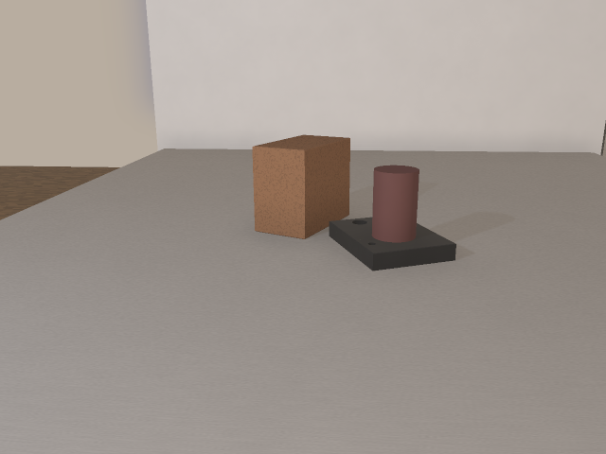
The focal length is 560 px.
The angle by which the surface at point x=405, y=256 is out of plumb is 0°.
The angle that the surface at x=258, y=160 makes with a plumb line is 0°.
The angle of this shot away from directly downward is 74°.
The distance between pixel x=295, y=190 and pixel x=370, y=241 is 3 inches.
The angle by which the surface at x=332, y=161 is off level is 90°.
